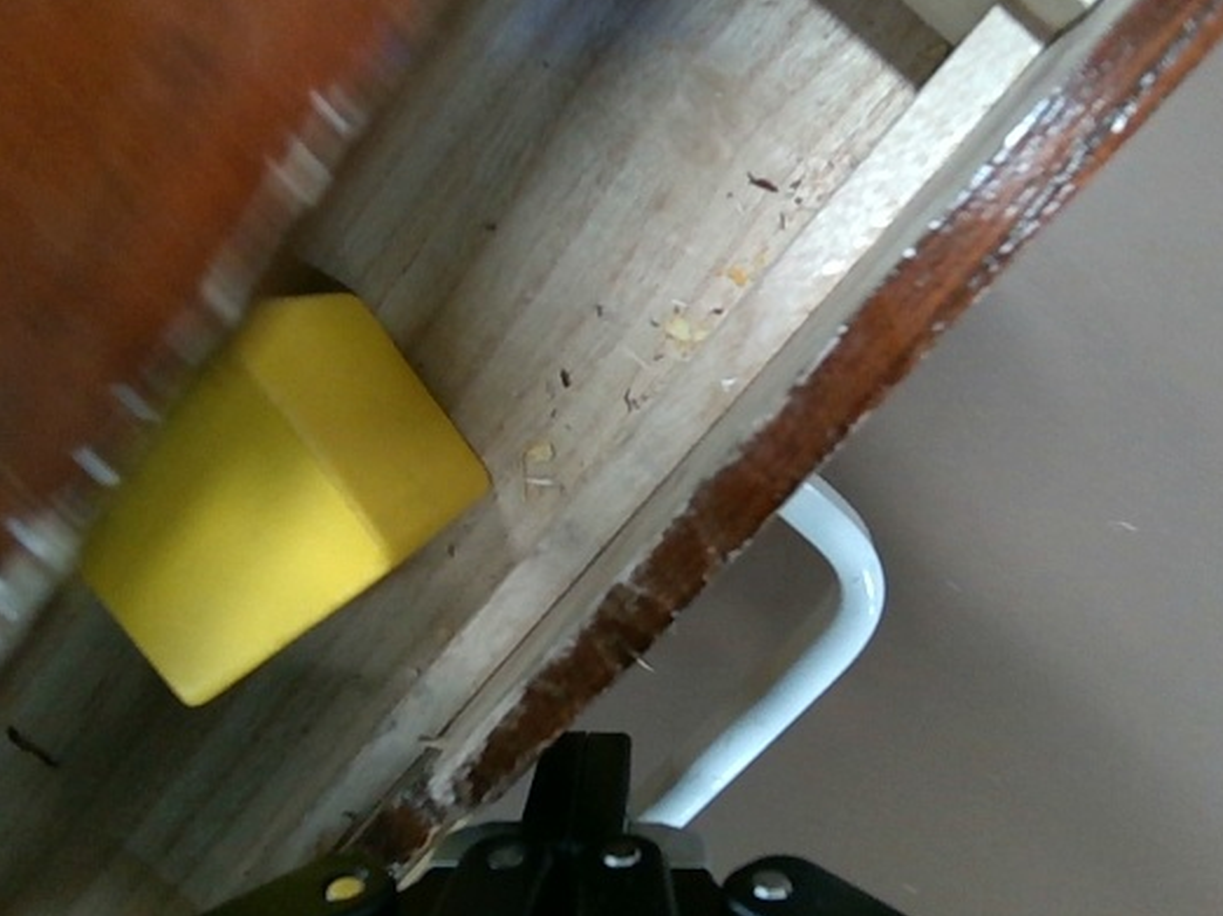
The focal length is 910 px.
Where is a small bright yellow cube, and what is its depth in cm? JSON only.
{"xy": [310, 462], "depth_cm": 11.7}
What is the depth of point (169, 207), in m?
0.093
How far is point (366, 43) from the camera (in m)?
0.087
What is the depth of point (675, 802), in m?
0.196
